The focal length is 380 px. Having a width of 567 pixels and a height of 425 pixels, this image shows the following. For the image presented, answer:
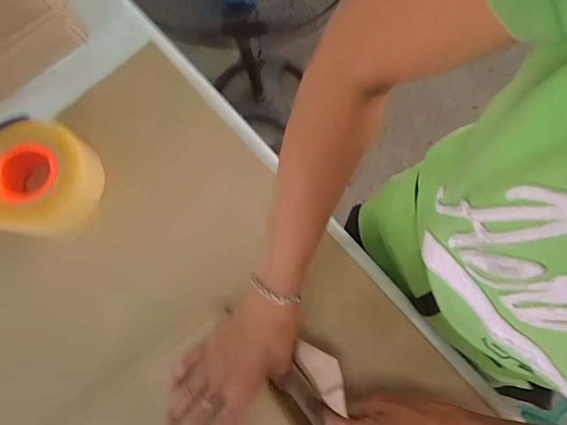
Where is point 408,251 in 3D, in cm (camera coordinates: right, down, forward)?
(14.9, 4.6, 44.3)

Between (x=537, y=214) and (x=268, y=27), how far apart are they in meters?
0.710

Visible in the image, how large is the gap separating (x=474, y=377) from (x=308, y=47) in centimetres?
124.0

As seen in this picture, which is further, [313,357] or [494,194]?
[313,357]

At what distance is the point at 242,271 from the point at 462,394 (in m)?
0.289

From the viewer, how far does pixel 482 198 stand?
20.8 cm

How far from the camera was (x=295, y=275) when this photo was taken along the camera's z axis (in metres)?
0.332

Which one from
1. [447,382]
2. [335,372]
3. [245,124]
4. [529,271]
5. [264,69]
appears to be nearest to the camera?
[529,271]

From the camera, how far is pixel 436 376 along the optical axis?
1.359ft

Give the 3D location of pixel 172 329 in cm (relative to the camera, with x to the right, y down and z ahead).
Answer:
(-12.7, 13.5, 45.5)

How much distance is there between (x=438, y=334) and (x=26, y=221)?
18.91 inches

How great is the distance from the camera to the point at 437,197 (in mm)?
297

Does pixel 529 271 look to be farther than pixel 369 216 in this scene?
No

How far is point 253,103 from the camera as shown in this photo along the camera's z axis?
128.8 cm

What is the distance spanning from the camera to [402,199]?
464mm

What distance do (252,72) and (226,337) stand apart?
3.523ft

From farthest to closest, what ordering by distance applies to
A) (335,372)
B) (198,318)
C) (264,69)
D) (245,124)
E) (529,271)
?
1. (264,69)
2. (245,124)
3. (198,318)
4. (335,372)
5. (529,271)

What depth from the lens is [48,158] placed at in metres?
0.478

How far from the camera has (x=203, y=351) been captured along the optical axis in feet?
1.235

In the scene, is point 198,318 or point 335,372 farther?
point 198,318

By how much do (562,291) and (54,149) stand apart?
0.524 meters

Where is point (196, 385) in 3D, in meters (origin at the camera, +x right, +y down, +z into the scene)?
(-0.082, 0.164, 0.372)

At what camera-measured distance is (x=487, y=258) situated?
0.719ft
